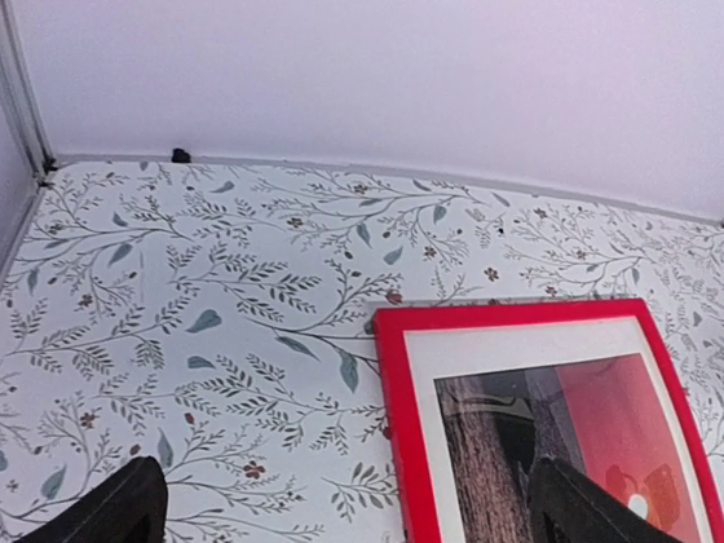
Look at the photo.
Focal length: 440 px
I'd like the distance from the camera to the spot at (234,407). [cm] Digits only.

32.2

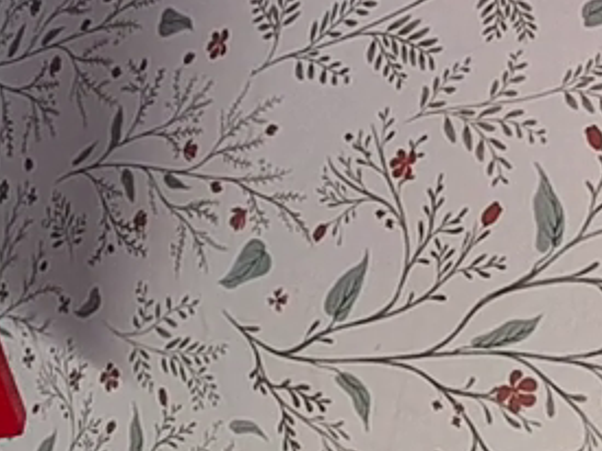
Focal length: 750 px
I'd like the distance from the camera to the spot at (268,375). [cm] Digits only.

34.7

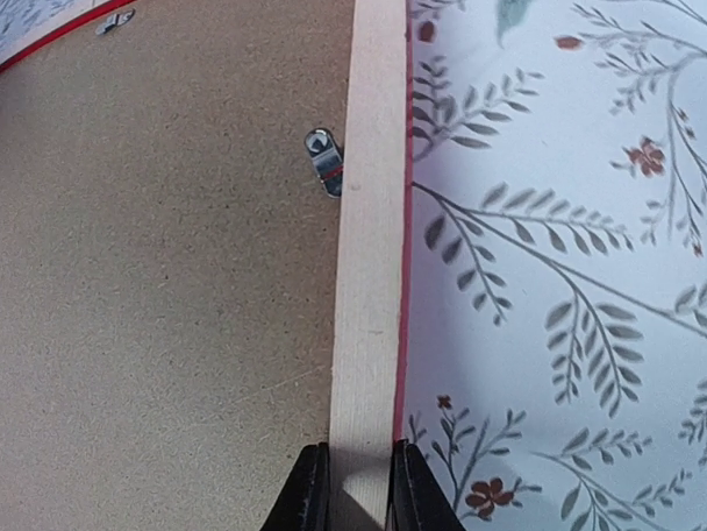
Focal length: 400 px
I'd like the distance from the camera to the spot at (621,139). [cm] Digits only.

10.0

